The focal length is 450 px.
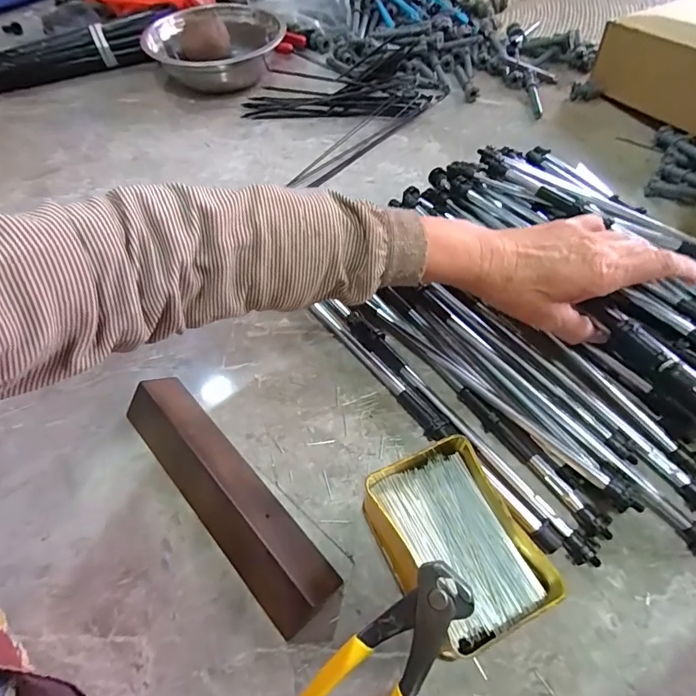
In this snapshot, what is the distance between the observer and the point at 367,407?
37.8 centimetres

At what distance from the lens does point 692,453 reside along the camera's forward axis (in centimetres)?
33.2

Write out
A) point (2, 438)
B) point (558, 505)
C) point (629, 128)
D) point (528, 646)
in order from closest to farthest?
point (528, 646), point (558, 505), point (2, 438), point (629, 128)

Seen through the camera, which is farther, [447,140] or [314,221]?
[447,140]

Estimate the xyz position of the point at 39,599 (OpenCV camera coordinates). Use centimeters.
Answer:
(-21.0, 17.1, 30.4)

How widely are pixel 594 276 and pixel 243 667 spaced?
347mm

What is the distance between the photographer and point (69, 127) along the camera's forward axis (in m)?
0.625

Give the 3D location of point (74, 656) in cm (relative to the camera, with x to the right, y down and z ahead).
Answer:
(-17.4, 19.6, 28.6)

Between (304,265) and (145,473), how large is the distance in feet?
0.687

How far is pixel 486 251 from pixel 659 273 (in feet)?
0.388

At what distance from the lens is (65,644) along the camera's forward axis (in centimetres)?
28.9

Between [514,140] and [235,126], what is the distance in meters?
0.377

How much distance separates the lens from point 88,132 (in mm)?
615

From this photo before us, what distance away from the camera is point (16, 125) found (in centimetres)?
61.5

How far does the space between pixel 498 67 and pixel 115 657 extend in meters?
0.808

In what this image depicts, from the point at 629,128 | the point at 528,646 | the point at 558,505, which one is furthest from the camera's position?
the point at 629,128

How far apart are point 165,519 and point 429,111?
59.8 cm

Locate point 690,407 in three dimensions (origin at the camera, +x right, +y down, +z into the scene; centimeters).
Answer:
(22.8, 4.0, 29.7)

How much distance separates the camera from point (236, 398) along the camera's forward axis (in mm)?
387

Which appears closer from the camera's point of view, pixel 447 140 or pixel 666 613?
pixel 666 613

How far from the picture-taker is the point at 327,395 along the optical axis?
383 millimetres

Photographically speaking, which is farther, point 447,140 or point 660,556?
point 447,140

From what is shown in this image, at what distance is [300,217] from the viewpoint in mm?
285
